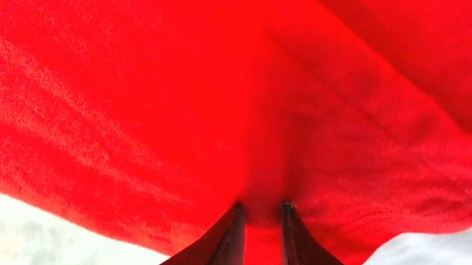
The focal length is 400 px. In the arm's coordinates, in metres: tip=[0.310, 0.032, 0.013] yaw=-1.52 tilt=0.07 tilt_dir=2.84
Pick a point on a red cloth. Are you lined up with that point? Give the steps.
Red cloth: at (385, 78)
Where the gripper would land: (261, 210)
Offset right in the image ≈ 0.034 m
Offset up in the image ≈ 0.060 m
Image right, in the arm's axes = (cos(yaw), sin(yaw)) = (cos(-1.52), sin(-1.52)) = (0.051, -0.999)
Image up, in the arm's axes = (-sin(yaw), cos(yaw)) = (0.999, 0.051)
Move = offset right · image right + offset up · image up = 0.034 · (0.051, -0.999) + 0.060 · (0.999, 0.051) = (0.062, -0.031) m
Target = tip + move = (0.310, 0.032) + (0.062, -0.031) = (0.372, 0.001) m
Distance to move = √(0.062² + (-0.031)²) = 0.069 m
Lined up (within 0.02 m)? 0.069 ≥ 0.02, so no
